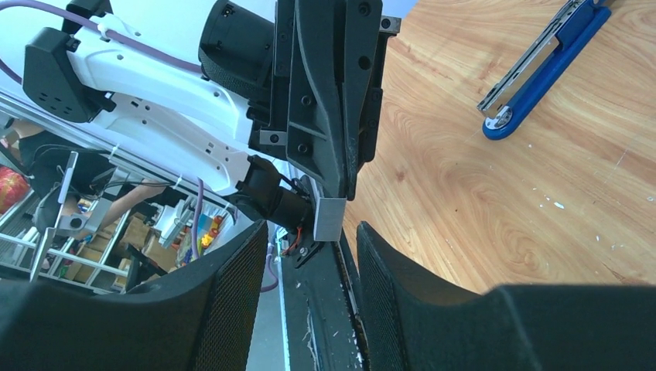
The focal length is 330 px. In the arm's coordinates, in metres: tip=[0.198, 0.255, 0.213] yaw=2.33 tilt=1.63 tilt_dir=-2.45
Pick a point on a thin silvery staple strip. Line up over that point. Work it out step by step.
Thin silvery staple strip: at (330, 219)
Going straight down, the gripper lands at: (333, 239)
Offset right in the picture ~ 0.004 m
Offset up in the picture ~ 0.006 m
Picture right, in the arm's axes = (cos(yaw), sin(yaw)) = (cos(2.33), sin(2.33)) = (-0.688, 0.725)
Picture up, in the arm's axes = (-sin(yaw), cos(yaw)) = (-0.725, -0.688)
Move = offset right * picture right + offset up * picture up = 0.004 * (-0.688, 0.725) + 0.006 * (-0.725, -0.688) = (-0.007, -0.001) m
Target = tip + move = (0.198, 0.255) + (-0.007, -0.001) = (0.191, 0.254) m
Distance to move = sqrt((-0.007)**2 + (-0.001)**2) = 0.007 m
Lined up before the move (within 0.02 m)? 0.007 < 0.02, so yes
